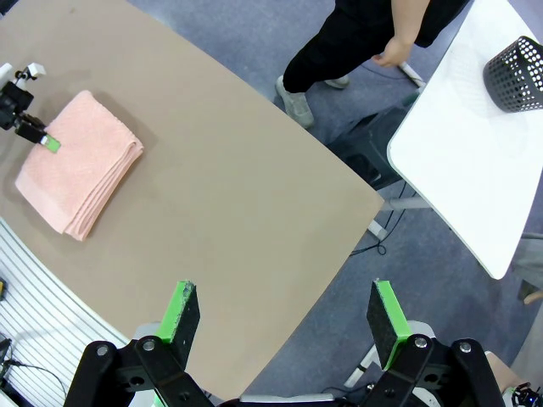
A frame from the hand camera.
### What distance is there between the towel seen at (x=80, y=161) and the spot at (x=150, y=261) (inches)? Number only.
9.9

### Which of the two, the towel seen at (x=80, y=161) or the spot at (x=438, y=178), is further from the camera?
spot at (x=438, y=178)

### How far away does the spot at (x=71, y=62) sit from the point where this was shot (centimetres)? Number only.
56.6

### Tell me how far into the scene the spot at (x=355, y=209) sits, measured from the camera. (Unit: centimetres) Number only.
68.1

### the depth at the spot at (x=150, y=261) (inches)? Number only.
23.4

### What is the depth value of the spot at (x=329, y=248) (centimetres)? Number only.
66.6

